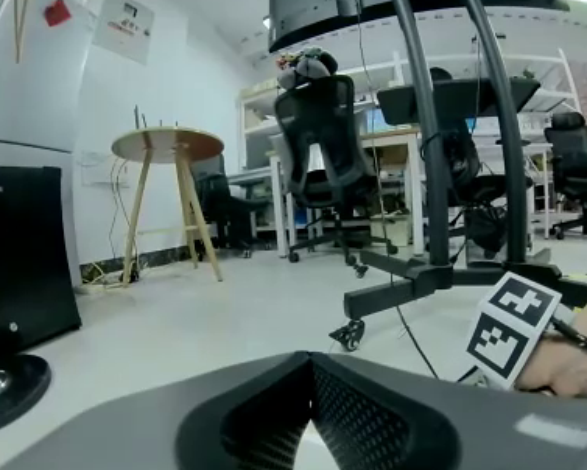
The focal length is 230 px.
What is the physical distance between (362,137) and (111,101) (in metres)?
1.69

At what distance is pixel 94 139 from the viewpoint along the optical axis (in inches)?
46.73

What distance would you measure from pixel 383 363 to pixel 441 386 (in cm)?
38.7

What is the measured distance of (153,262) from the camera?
1.61m

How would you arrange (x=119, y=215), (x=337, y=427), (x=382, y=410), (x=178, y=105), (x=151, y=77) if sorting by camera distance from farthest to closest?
(x=178, y=105) → (x=151, y=77) → (x=119, y=215) → (x=337, y=427) → (x=382, y=410)

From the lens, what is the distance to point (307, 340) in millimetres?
504

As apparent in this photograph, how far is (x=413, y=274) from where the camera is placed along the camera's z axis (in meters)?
0.49

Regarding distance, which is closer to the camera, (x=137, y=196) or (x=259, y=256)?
(x=137, y=196)

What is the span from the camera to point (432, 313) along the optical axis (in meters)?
0.55

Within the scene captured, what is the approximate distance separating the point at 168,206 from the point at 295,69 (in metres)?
1.36

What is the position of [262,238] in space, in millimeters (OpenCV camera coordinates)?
(-403, 50, 3019)

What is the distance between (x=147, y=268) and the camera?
1563 mm

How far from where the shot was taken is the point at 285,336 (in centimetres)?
53.2

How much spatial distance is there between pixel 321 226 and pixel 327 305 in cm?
190.4

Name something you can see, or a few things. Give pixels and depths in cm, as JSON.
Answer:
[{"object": "stand", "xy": [432, 120], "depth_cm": 49.2}, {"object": "round table", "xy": [168, 147], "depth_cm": 109.8}]

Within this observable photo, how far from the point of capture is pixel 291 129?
4.558ft

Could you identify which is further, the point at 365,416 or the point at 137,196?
the point at 137,196

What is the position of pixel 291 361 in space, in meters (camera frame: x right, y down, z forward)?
(-0.001, 0.056, 0.097)
